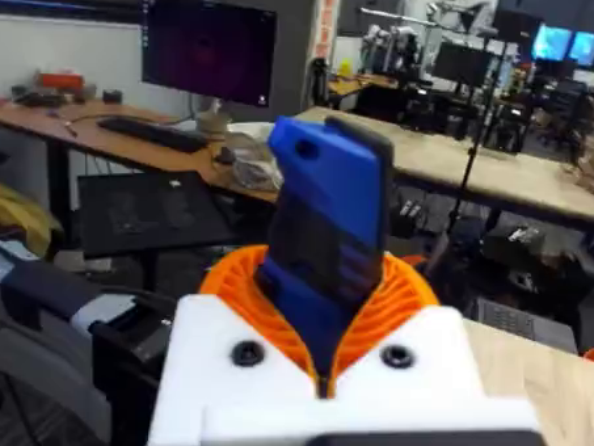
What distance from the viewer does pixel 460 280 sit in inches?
82.24

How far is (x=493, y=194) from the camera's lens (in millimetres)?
1945

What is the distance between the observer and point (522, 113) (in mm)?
2592

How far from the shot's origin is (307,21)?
278.6 centimetres

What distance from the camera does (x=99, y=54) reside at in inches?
93.92

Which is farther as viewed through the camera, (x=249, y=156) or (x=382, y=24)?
(x=382, y=24)

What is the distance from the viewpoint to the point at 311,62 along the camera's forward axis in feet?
9.721

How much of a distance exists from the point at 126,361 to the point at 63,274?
118mm

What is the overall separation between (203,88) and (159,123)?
23.4 cm

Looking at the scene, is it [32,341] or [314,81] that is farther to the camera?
[314,81]

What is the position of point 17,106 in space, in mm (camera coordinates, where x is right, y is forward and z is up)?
(-1071, 1869, 447)

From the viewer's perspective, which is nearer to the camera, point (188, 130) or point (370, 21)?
point (188, 130)

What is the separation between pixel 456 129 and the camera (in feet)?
9.929

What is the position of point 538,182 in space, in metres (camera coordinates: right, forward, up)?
(1.091, 2.135, 0.181)

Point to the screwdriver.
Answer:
(325,239)

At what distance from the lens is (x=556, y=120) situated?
5107 millimetres

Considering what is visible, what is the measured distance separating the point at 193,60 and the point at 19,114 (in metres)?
0.668

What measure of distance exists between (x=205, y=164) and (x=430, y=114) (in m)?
1.571
